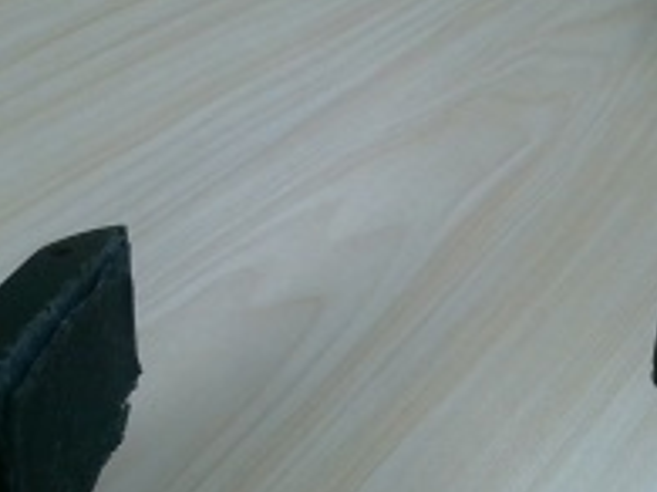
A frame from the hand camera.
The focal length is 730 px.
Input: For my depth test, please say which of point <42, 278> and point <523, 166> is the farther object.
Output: point <523, 166>
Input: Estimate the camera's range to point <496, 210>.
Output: around 26.6 centimeters
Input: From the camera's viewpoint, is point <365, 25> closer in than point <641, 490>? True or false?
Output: false
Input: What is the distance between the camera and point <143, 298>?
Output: around 22.0 centimeters
